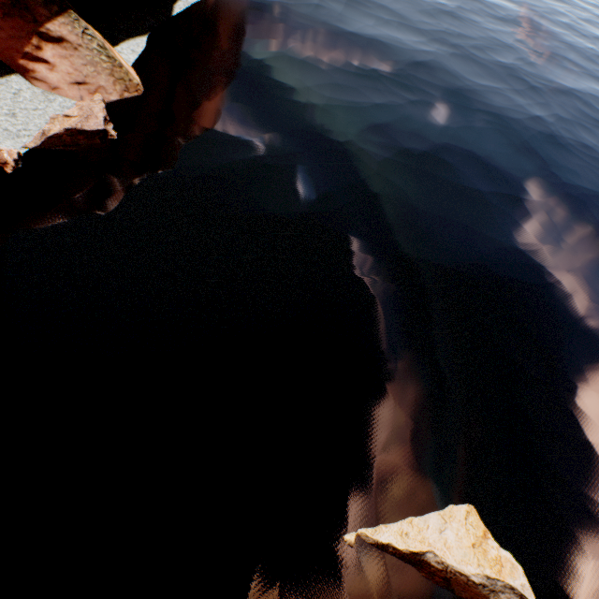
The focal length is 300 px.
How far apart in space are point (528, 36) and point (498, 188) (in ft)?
103

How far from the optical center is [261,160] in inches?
464

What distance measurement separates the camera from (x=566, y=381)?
9562 millimetres

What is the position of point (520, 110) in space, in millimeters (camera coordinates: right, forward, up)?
(15001, 20297, 12781)

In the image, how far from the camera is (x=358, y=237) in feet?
35.3

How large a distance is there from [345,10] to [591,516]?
31762 millimetres

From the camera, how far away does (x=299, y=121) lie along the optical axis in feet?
45.1

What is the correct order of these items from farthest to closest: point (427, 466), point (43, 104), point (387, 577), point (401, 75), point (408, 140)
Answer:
point (401, 75) > point (408, 140) > point (43, 104) > point (427, 466) > point (387, 577)

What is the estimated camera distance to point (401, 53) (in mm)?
20797

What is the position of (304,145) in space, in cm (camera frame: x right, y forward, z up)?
(22, 1289, 663)

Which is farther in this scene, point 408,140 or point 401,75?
point 401,75

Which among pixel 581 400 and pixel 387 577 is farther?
pixel 581 400

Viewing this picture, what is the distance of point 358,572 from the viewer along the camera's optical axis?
6.01 metres

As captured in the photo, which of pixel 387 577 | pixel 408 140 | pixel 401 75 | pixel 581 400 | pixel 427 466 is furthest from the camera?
pixel 401 75

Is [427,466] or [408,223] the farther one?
[408,223]

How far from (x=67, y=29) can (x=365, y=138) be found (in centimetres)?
1237

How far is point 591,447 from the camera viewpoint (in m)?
8.59

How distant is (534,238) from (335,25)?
1953cm

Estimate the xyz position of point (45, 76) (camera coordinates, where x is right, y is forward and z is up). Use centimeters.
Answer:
(-900, 1061, 791)

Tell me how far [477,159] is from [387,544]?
17313 millimetres

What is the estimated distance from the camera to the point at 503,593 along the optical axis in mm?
5734

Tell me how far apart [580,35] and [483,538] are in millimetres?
58363

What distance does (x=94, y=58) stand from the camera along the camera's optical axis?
11438mm
